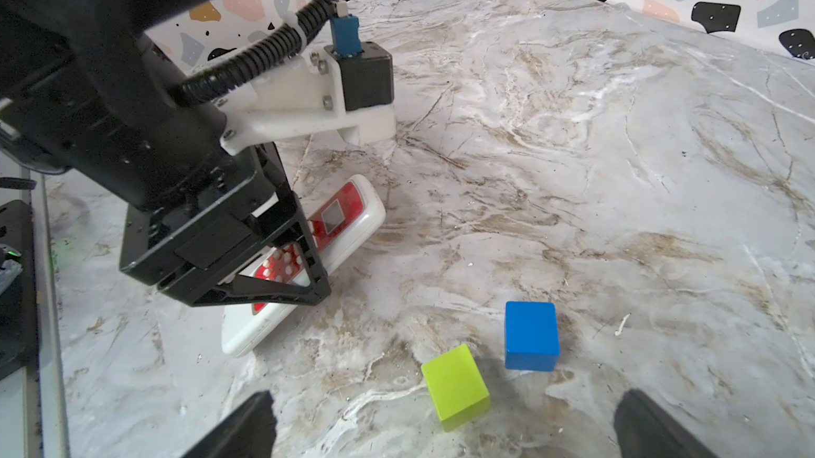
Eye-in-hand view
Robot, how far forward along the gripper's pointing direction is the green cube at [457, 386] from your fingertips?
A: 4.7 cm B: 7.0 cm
B
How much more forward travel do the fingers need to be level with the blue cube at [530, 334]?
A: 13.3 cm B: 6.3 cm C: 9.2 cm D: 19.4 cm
C
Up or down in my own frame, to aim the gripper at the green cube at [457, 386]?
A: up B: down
B
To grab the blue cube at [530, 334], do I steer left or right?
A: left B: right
B
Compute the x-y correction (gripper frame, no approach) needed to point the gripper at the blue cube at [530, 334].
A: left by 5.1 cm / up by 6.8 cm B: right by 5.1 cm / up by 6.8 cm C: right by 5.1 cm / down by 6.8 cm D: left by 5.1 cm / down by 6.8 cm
C
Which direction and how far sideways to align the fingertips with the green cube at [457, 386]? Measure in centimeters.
right by 0.7 cm
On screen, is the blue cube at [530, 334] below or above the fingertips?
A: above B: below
A
